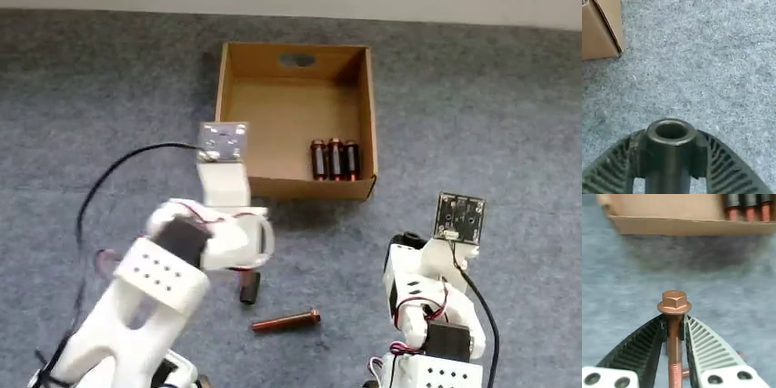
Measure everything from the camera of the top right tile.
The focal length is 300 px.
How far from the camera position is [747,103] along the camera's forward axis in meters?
0.19

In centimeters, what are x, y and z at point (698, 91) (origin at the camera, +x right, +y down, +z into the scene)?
(1.3, -0.4, 19.9)

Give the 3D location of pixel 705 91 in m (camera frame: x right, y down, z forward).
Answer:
(0.017, -0.004, 0.198)

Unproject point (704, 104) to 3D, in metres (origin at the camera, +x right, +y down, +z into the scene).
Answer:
(0.017, 0.005, 0.196)

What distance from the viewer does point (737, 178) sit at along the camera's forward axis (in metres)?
0.10

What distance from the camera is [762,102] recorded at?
19.2cm

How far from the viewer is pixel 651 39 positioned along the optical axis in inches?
8.42

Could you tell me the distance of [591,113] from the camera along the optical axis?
203 mm

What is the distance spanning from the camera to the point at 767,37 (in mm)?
208

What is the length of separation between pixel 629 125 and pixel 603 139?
1.8 centimetres

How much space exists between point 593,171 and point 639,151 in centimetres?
1.9

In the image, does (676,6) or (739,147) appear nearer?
(739,147)

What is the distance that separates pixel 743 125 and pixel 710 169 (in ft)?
0.30

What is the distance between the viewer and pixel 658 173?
0.370ft

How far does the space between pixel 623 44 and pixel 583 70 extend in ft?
0.11

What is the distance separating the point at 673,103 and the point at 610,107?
42 mm

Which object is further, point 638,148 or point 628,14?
point 628,14

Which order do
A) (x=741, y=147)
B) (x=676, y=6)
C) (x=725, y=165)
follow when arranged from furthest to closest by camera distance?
(x=676, y=6) → (x=741, y=147) → (x=725, y=165)

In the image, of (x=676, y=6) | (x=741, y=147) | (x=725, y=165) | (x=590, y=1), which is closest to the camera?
(x=725, y=165)

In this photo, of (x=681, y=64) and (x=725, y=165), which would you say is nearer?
(x=725, y=165)

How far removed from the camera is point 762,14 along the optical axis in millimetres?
214

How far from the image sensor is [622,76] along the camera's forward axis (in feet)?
0.68

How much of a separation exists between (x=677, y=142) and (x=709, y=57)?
110 millimetres
